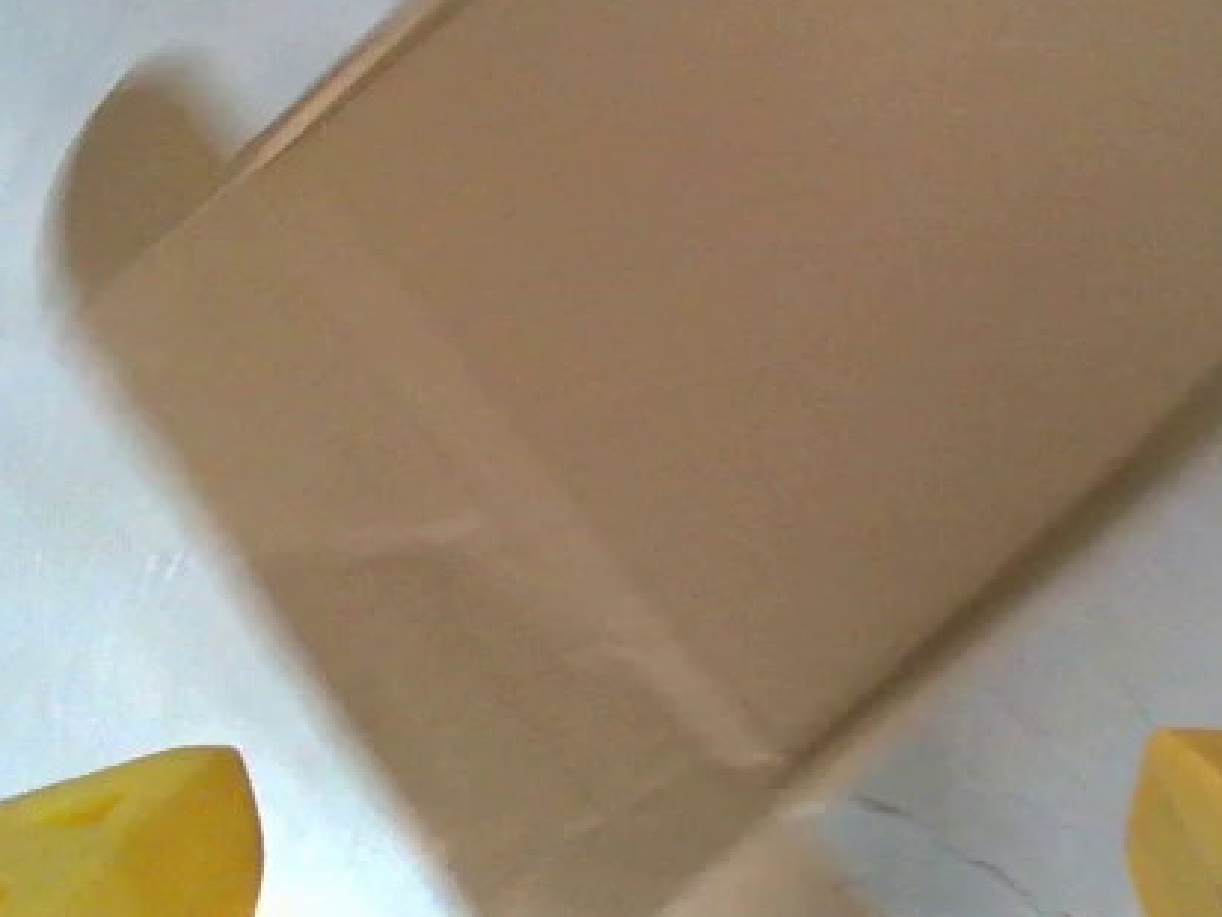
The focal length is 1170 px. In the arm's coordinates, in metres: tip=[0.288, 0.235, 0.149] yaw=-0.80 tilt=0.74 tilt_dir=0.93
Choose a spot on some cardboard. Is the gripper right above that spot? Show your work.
Cardboard: at (633, 369)
Where the gripper would land: (771, 750)
Gap right in the picture ≈ -0.021 m
Gap up in the picture ≈ 0.061 m
Picture right, in the arm's axes = (cos(yaw), sin(yaw)) = (cos(-0.80), sin(-0.80)) = (0.697, -0.717)
Picture up, in the arm's axes = (-sin(yaw), cos(yaw)) = (0.717, 0.697)
Move = gap right × picture right + gap up × picture up = -0.021 × (0.697, -0.717) + 0.061 × (0.717, 0.697) = (0.029, 0.058) m
New position = tip + move = (0.288, 0.235) + (0.029, 0.058) = (0.317, 0.293) m
Distance to move = √(0.029² + 0.058²) = 0.065 m
Lined up (within 0.02 m)? 0.065 ≥ 0.02, so no
